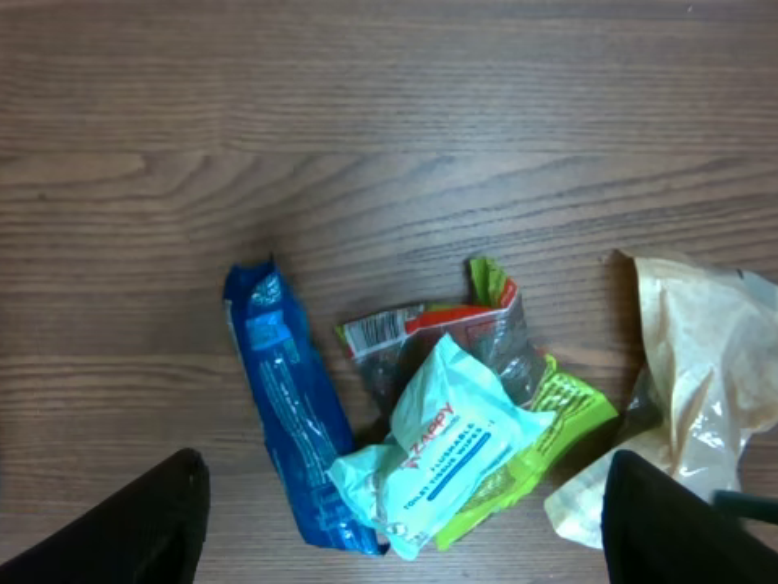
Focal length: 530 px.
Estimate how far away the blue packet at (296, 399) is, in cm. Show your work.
Actual size ≈ 17.1 cm
Opposite edges: (256, 267), (342, 549)
Apparent size = √((342 − 256)² + (549 − 267)²) = 295 px
Distance from the camera = focal length × actual size / apparent size = 530 × 17.1 / 295 = 30.7 cm
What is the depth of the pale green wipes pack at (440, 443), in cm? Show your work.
Actual size ≈ 10.8 cm
Opposite edges: (371, 525), (497, 378)
Apparent size = √((497 − 371)² + (525 − 378)²) = 194 px
Distance from the camera = focal length × actual size / apparent size = 530 × 10.8 / 194 = 29.5 cm
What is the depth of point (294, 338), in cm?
29.4
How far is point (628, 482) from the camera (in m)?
0.081
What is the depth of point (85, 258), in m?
0.321
